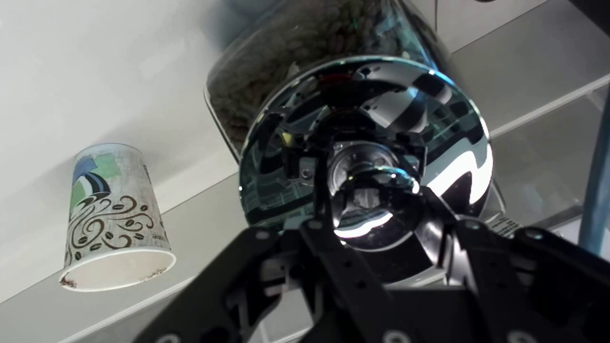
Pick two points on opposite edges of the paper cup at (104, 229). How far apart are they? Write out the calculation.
Actual span ≈ 13.1 cm
Edge pixels: (79, 152), (123, 288)
Apparent span = √((123 − 79)² + (288 − 152)²) = 143 px
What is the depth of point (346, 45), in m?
0.183
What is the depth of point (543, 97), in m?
0.339
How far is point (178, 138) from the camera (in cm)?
34.9
